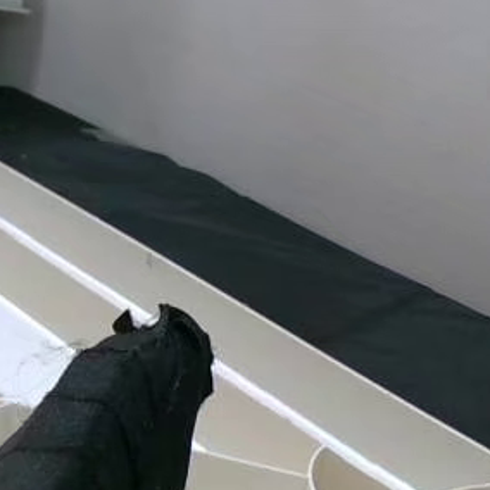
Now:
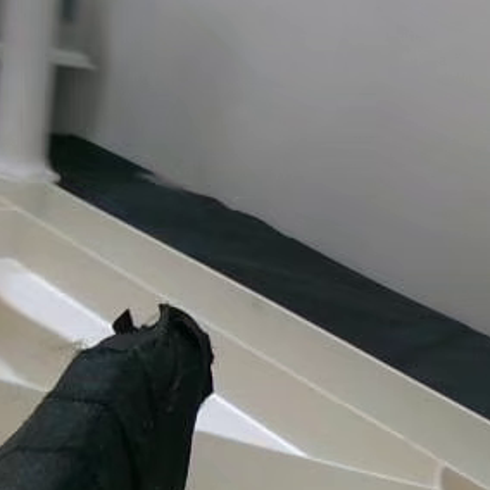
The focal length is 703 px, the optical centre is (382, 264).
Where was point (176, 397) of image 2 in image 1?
on the gripper
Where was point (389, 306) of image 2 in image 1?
[340, 266]
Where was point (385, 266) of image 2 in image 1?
[341, 224]
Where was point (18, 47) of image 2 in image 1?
out of view
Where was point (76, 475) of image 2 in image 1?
on the gripper
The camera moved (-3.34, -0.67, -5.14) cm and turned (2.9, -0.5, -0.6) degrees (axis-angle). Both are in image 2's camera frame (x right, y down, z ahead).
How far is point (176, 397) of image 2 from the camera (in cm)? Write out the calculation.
In image 1: it moves with the camera, so can't triangulate
Estimated depth ≈ 9.0 cm
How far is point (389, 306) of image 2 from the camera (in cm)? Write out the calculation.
In image 1: (340, 266)
Lens distortion: small
Without the rotation = (340, 266) rotated by (-2.9, 0.5, 0.6) degrees = (346, 301)
Disparity in x = 346 − 389 = -43 px
Pixels from centre = 346 − 382 = -36 px
Depth = (focal length × move right − pixels from centre × move ahead) / disparity = (703 × (-3.34) − (-36) × (-5.14)) / (-43) = (-2348.02 − 185.04) / (-43) = -2533.06 / (-43) = 58.9 cm
